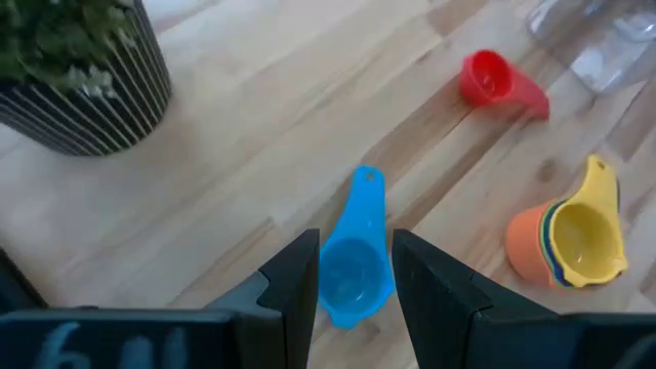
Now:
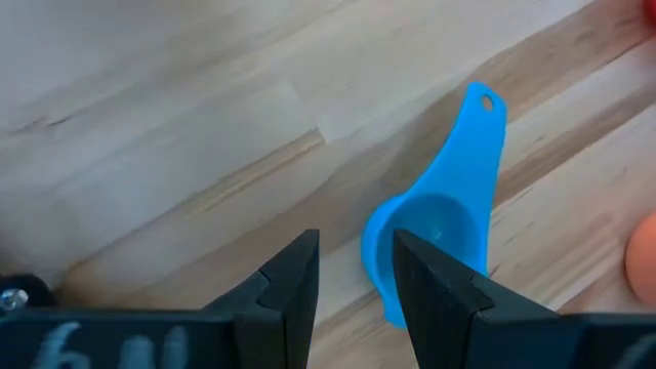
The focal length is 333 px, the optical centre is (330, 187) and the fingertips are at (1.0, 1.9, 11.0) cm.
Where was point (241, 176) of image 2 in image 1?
[228, 258]
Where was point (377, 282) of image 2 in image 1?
[326, 306]
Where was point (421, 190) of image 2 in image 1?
[335, 239]
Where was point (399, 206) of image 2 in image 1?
[324, 253]
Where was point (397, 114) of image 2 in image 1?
[318, 197]
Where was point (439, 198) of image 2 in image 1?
[348, 242]
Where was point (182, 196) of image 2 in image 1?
[193, 277]
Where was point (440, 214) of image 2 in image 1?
[352, 253]
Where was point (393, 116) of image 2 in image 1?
[316, 199]
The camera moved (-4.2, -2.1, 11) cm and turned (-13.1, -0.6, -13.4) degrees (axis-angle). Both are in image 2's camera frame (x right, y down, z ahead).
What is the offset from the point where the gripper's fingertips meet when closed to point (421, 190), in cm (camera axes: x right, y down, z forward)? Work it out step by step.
Match in image 1: (335, 239)
Lens distortion: small
With the camera's turn undone = (335, 239) rotated by (13.1, 0.6, 13.4) degrees = (335, 163)
Shift in x = 335 - 421 = -86 px
Pixels from centre = 335 - 330 = 5 px
Depth = (focal length * move right - pixels from centre * move ahead) / shift = (333 * (-4.2) - 5 * 11) / (-86) = (-1398.6 - 55) / (-86) = -1453.6 / (-86) = 16.9 cm
Right of the camera = (x - centre x) * depth / focal length = (421 - 330) * 16.9 / 333 = 4.6 cm
Down from the camera = (y - centre y) * depth / focal length = (190 - 187) * 16.9 / 333 = 0.2 cm
From the fingertips = (right, down, depth) - fingertips = (4.6, 0.2, 16.9) - (1.0, 1.9, 11.0) = (3.6, -1.7, 5.9) cm
If I closed now, would that point be between the fingertips? no
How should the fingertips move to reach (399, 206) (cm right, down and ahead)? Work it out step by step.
Match in image 1: (324, 253)
Lens distortion: small
With the camera's turn undone = (324, 253) rotated by (13.1, 0.6, 13.4) degrees = (321, 174)
Shift in x = 321 - 399 = -78 px
Pixels from centre = 321 - 330 = -9 px
Depth = (focal length * move right - pixels from centre * move ahead) / shift = (333 * (-4.2) - (-9) * 11) / (-78) = (-1398.6 - (-99)) / (-78) = -1299.6 / (-78) = 16.7 cm
Right of the camera = (x - centre x) * depth / focal length = (399 - 330) * 16.7 / 333 = 3.5 cm
Down from the camera = (y - centre y) * depth / focal length = (206 - 187) * 16.7 / 333 = 1.0 cm
From the fingertips = (right, down, depth) - fingertips = (3.5, 1.0, 16.7) - (1.0, 1.9, 11.0) = (2.5, -0.9, 5.7) cm
If I closed now, would that point be between the fingertips? no
